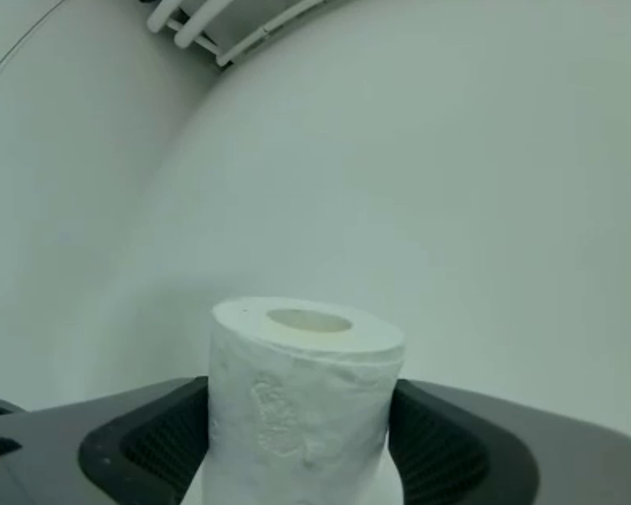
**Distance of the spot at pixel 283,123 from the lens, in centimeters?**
It's about 44.5 centimeters away.

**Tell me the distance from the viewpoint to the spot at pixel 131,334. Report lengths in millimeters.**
I'd say 413 millimeters.

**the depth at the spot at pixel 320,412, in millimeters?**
Looks like 62 millimeters.

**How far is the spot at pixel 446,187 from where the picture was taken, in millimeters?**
Somewhere near 215 millimeters.

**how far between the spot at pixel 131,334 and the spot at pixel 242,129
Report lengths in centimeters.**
Roughly 53.8 centimeters.

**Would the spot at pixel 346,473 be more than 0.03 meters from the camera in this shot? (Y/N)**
Y.

